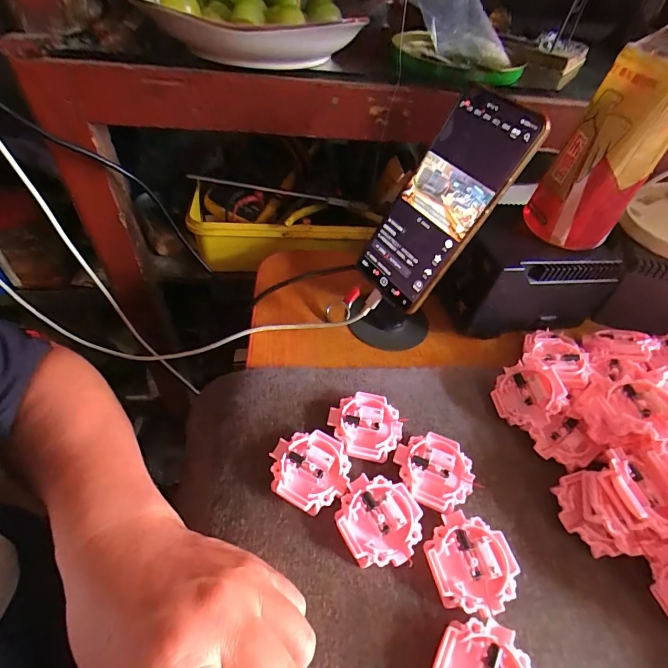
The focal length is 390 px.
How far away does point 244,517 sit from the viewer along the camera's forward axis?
0.26 metres

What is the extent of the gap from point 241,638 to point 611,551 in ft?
0.77

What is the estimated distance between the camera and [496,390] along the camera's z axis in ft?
1.09

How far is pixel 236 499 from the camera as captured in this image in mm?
265

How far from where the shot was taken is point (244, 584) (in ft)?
0.62

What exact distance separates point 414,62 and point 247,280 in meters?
0.31

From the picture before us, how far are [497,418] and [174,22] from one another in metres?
0.41

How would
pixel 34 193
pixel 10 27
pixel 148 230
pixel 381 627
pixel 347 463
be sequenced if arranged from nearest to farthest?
pixel 381 627, pixel 347 463, pixel 10 27, pixel 34 193, pixel 148 230

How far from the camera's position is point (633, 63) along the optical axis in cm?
27.9

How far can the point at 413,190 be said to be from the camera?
0.32m

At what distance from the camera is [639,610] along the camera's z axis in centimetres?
24.0

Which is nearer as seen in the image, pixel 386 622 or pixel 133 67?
pixel 386 622

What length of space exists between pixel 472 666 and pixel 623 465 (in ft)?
0.52

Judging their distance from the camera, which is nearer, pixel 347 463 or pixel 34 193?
pixel 347 463

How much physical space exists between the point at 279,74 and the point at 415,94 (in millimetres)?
124

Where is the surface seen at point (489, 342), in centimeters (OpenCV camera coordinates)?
(15.7, 0.9, 39.4)

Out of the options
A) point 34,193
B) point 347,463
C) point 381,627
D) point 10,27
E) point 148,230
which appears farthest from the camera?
point 148,230

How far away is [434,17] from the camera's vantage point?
1.273 ft

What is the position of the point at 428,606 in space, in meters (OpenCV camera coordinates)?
(0.056, 0.162, 0.232)

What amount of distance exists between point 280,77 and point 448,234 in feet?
0.68

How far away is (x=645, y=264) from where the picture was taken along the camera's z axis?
14.91 inches

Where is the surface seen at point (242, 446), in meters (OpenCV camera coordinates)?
(-0.067, 0.082, 0.287)

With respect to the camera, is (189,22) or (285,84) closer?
(189,22)
